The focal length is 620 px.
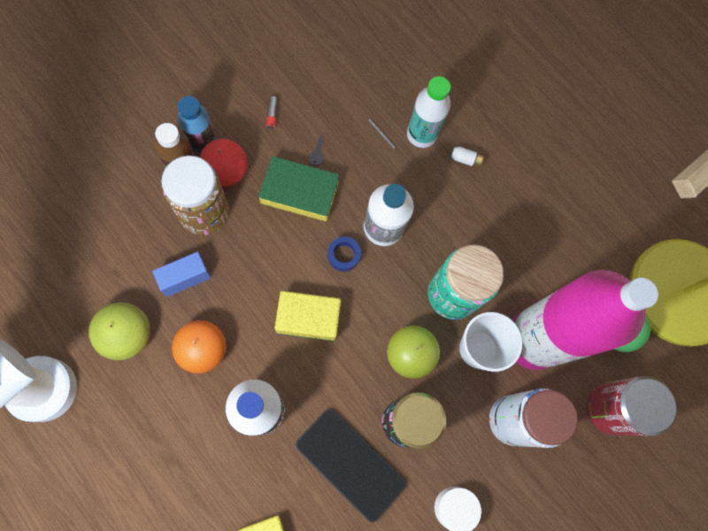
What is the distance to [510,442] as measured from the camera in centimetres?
82.9

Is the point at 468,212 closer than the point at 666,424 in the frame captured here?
No

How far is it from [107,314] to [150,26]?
0.491 m

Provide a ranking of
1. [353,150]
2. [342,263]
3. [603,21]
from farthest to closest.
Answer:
[603,21] > [353,150] > [342,263]

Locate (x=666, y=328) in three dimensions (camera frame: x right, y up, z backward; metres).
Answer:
(0.458, -0.093, -0.913)

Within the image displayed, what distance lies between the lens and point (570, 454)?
874mm

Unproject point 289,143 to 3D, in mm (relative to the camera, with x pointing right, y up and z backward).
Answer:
(-100, 189, -970)

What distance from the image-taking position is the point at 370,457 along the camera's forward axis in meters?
0.847

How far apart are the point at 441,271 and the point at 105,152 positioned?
53.7 cm

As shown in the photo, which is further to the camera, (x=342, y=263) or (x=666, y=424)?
(x=342, y=263)

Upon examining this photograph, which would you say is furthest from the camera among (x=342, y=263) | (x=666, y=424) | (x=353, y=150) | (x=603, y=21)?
(x=603, y=21)

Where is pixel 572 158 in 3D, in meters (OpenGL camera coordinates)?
(0.348, 0.170, -0.996)

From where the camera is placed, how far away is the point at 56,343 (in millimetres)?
867

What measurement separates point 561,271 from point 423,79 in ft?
1.240

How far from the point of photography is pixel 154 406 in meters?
0.854

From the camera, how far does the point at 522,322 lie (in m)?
0.839

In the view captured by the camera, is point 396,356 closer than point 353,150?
Yes

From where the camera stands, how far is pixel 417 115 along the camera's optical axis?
0.909 metres

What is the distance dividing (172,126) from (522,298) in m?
0.558

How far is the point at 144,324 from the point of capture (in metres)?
0.833

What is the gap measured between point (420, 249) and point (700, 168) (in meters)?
0.380

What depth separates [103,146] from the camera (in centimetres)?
94.8

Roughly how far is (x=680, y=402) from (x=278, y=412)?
58.4 cm
